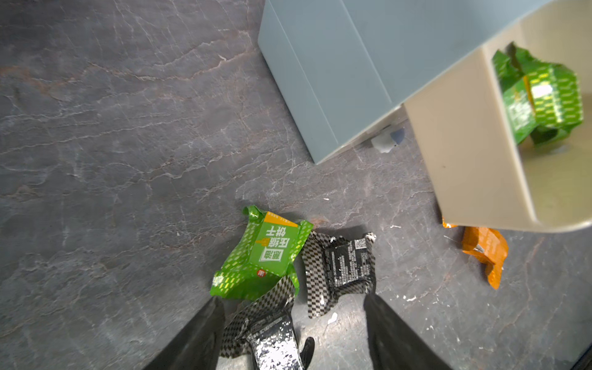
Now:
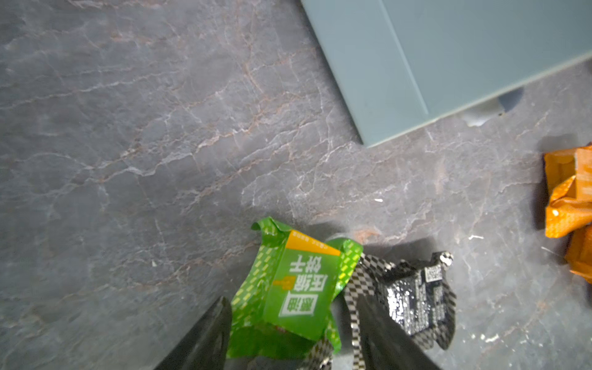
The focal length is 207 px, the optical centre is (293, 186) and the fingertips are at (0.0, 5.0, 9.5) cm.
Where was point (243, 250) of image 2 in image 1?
[236, 228]
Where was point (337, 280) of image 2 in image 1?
[295, 242]
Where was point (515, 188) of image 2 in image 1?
[421, 194]
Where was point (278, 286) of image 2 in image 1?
[258, 243]
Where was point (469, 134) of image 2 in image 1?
[386, 158]
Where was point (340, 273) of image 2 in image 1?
[298, 239]
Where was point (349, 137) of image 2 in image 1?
[305, 158]
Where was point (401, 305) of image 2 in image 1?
[339, 263]
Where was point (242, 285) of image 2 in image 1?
[235, 247]
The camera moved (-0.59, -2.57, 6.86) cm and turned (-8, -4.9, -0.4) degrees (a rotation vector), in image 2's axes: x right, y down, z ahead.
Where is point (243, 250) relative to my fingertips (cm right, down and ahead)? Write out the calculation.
Same point in image 1: (236, 228)
Lens distortion: small
Without the rotation = (236, 228) rotated by (8, 4.9, 0.4) degrees = (255, 198)
Shift in y = 198 - 250 = -52 px
Pixels from centre = 198 - 186 = 12 px
Depth = (focal length * move down - pixels from centre * move ahead) / shift = (207 * (-2.57) - 12 * 6.86) / (-52) = (-531.99 - 82.32) / (-52) = -614.31 / (-52) = 11.8 cm
Right of the camera ≈ -2.9 cm
Down from the camera ≈ 3.4 cm
Offset = (right, down, depth) - fingertips = (-2.9, 3.4, 11.8) - (0.0, 5.0, 9.5) = (-2.9, -1.6, 2.3) cm
Is that point where the fingertips would close? no
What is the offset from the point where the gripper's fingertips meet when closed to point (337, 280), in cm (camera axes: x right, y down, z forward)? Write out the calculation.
Same point in image 1: (295, 242)
Lens distortion: small
Without the rotation = (295, 242) rotated by (8, 4.9, 0.4) degrees = (312, 212)
Shift in y = 212 - 280 = -68 px
Pixels from centre = 212 - 186 = 26 px
Depth = (focal length * move down - pixels from centre * move ahead) / shift = (207 * (-2.57) - 26 * 6.86) / (-68) = (-531.99 - 178.36) / (-68) = -710.35 / (-68) = 10.4 cm
Right of the camera ≈ 2.2 cm
Down from the camera ≈ 4.4 cm
Offset = (right, down, depth) - fingertips = (2.2, 4.4, 10.4) - (0.0, 5.0, 9.5) = (2.2, -0.6, 0.9) cm
Is that point where the fingertips would close? maybe
